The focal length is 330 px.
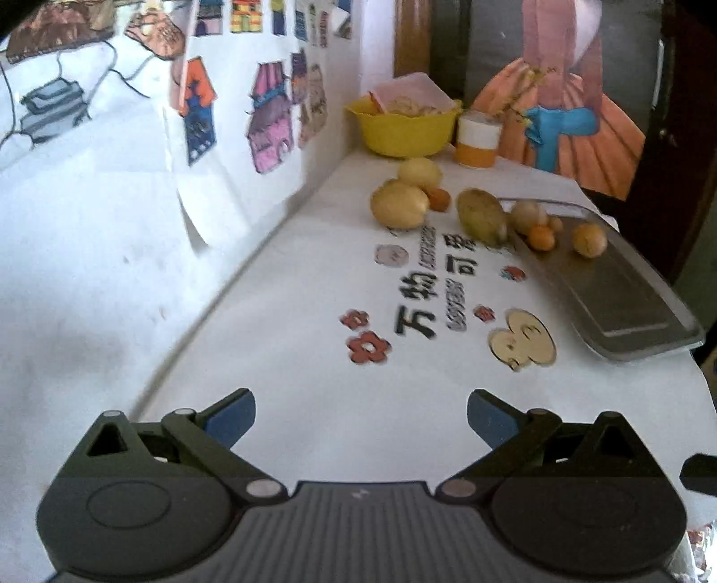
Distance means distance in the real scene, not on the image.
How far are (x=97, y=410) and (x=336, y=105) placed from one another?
515 millimetres

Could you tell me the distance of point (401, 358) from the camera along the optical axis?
227 millimetres

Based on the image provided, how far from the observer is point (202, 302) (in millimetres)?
247

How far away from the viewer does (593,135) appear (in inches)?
26.56

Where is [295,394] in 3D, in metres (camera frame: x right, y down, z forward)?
(-0.041, 0.052, 0.202)

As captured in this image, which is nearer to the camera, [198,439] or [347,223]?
[198,439]

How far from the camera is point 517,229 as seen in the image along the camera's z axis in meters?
0.361

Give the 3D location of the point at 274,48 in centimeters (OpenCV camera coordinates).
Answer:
(-7.8, -23.9, 22.5)

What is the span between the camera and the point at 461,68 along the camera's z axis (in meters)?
0.671

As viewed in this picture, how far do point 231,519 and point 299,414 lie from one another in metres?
0.148

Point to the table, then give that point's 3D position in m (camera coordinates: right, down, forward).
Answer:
[291,359], at (-0.047, 0.033, 0.223)

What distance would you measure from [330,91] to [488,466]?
1.671 feet

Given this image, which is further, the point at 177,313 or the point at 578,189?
the point at 578,189

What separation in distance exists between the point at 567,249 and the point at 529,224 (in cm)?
5.9

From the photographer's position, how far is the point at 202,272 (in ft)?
0.788

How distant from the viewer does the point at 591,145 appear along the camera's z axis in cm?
69.6

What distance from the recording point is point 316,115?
369 mm

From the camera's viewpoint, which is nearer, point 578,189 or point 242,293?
point 242,293
